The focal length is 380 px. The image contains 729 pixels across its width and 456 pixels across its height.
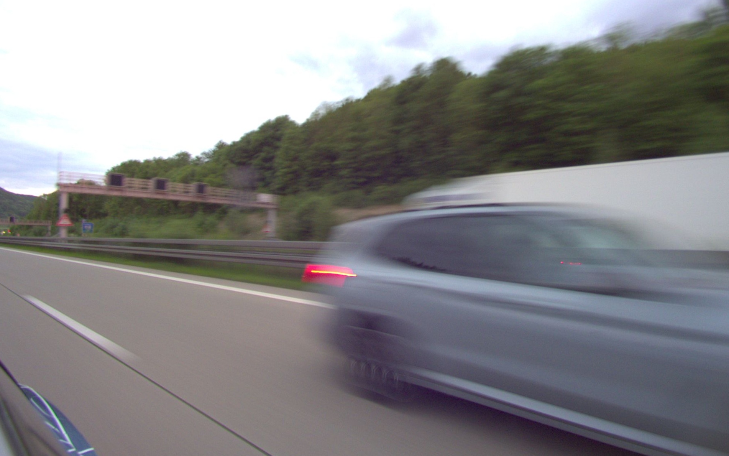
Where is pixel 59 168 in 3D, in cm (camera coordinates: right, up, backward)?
(-2757, 526, -3415)

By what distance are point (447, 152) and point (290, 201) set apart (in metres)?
27.3

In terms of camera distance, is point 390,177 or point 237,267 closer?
point 237,267

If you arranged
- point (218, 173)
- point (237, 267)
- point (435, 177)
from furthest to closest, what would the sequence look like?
point (218, 173), point (435, 177), point (237, 267)

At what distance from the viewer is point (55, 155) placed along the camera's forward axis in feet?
108

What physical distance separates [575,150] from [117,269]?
4065cm

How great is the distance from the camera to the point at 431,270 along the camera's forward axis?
4179 mm

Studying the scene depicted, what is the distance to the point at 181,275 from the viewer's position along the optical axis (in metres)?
13.7

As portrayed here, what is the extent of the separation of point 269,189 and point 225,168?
998 centimetres

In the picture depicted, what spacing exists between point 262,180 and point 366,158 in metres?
31.9

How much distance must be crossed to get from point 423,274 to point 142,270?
1553cm

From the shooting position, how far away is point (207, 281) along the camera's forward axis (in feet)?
38.8

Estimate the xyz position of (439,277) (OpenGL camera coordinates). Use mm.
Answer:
(763, -483, -3903)

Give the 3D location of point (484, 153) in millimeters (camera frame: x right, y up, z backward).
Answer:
(14305, 8673, -45701)

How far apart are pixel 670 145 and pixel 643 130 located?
2594 mm

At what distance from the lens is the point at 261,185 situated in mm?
77564

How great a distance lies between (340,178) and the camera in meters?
66.1

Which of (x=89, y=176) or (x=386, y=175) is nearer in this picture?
(x=89, y=176)

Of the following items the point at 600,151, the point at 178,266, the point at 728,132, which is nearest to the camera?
the point at 178,266

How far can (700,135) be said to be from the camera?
3455cm

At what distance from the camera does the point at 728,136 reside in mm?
30260

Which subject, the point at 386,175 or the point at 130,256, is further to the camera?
the point at 386,175

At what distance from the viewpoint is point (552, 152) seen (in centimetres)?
4212
